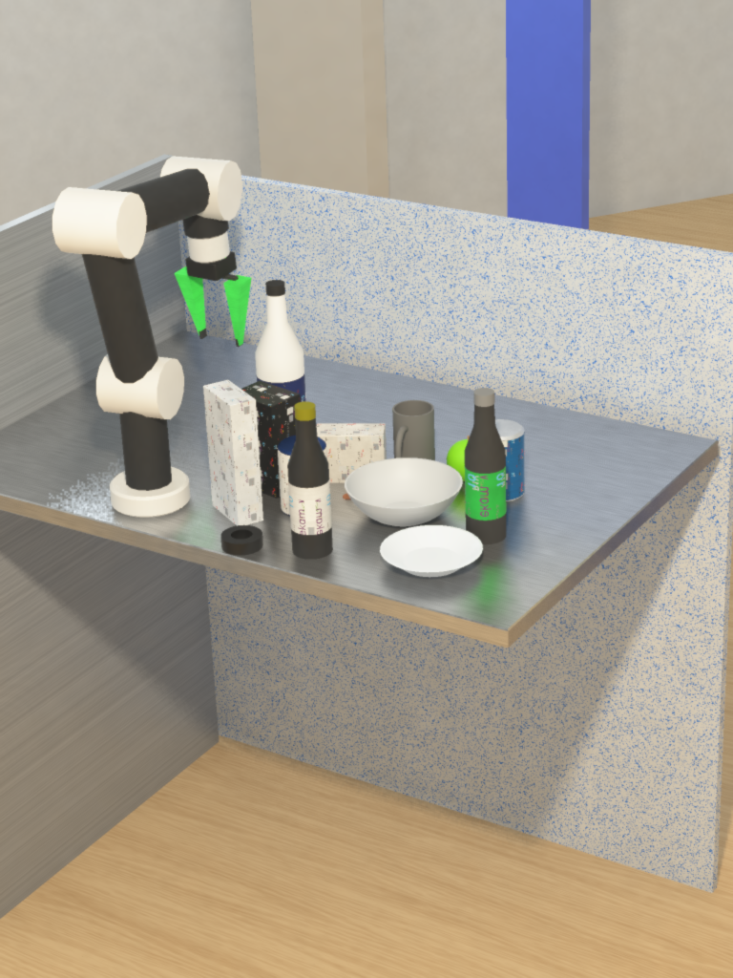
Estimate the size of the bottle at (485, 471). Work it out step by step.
Real span: about 23.7 cm
Endpoints: (485, 388), (485, 543)
Apparent span = 543 - 388 = 155 px
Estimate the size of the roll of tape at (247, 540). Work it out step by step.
Real span: about 6.0 cm
Endpoints: (221, 540), (262, 540)
Apparent span = 262 - 221 = 41 px
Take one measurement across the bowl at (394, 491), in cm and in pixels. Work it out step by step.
Real span: about 16.9 cm
Endpoints: (346, 491), (458, 491)
Apparent span = 458 - 346 = 112 px
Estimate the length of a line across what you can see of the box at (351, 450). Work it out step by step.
Real span: about 7.3 cm
Endpoints: (351, 424), (352, 471)
Apparent span = sqrt((352 - 351)^2 + (471 - 424)^2) = 47 px
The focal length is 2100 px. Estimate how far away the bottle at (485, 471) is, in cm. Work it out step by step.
Distance = focal length * real span / apparent span = 2100 * 23.7 / 155 = 321.1 cm
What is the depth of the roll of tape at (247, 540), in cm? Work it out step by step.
Distance = focal length * real span / apparent span = 2100 * 6.0 / 41 = 307.3 cm
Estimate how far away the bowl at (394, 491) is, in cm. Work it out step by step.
Distance = focal length * real span / apparent span = 2100 * 16.9 / 112 = 316.9 cm
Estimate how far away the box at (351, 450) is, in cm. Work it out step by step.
Distance = focal length * real span / apparent span = 2100 * 7.3 / 47 = 326.2 cm
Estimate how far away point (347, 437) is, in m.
3.261
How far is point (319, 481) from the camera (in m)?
3.018
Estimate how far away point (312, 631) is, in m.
4.086
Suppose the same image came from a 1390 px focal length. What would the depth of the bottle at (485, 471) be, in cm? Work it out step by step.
Distance = focal length * real span / apparent span = 1390 * 23.7 / 155 = 212.5 cm
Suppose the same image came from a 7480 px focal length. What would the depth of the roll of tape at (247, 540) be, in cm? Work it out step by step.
Distance = focal length * real span / apparent span = 7480 * 6.0 / 41 = 1094.6 cm
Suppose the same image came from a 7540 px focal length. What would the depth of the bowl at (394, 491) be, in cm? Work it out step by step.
Distance = focal length * real span / apparent span = 7540 * 16.9 / 112 = 1137.7 cm
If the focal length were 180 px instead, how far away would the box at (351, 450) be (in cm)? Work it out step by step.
Distance = focal length * real span / apparent span = 180 * 7.3 / 47 = 28.0 cm
